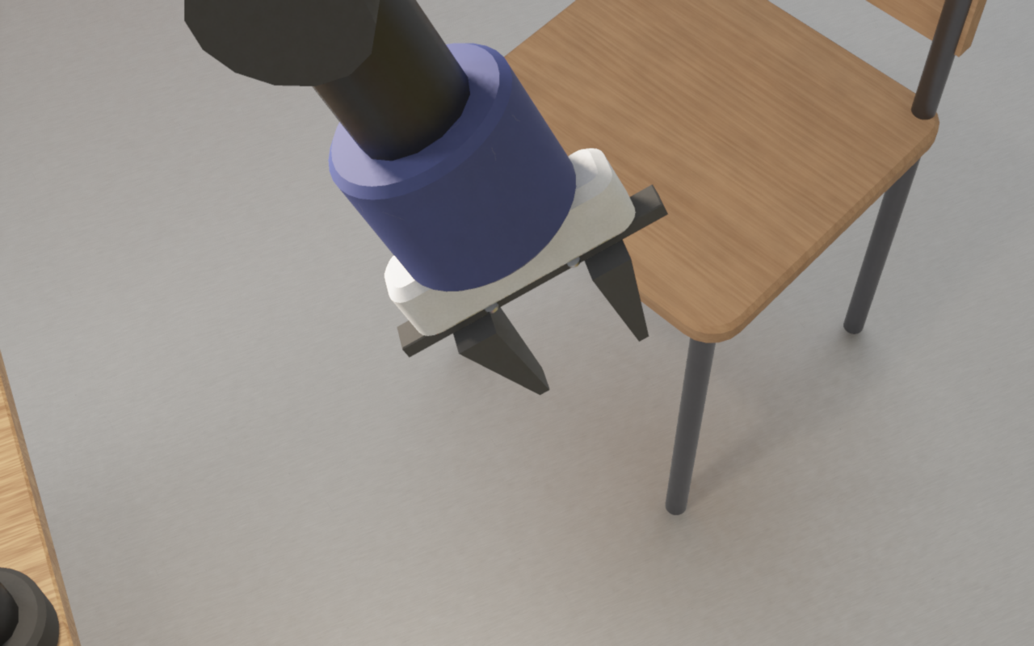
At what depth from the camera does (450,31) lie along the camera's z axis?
2.356 meters

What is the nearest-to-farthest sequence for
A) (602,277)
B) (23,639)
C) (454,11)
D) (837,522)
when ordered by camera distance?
(602,277), (23,639), (837,522), (454,11)

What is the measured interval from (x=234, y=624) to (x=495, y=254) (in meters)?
1.452

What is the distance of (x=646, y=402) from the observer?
6.510 feet

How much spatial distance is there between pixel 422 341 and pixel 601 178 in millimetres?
92

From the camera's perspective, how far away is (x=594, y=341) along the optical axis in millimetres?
2038

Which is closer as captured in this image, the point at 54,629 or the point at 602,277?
the point at 602,277

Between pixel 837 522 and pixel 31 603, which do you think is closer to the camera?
pixel 31 603

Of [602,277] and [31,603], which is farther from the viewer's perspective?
[31,603]

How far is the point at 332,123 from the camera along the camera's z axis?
226.0cm

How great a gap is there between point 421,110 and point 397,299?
85 mm

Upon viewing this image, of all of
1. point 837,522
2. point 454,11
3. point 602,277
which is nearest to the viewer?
point 602,277

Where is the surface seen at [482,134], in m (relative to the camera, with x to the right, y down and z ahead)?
(-0.011, -0.059, 0.453)

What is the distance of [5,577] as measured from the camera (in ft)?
2.886

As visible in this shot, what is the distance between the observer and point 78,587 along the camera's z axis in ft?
6.101

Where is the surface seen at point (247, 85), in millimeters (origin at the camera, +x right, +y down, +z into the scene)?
(-426, -375, 2304)

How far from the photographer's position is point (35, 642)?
0.860 m

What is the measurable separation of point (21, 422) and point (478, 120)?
1.684 m

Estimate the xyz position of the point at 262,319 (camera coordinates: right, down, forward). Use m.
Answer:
(-0.361, -0.005, 2.070)

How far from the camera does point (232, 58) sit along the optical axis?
1.398 feet

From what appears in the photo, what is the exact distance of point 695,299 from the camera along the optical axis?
1.524 m

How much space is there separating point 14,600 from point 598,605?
1061 mm

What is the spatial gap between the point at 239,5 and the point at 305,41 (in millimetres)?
22
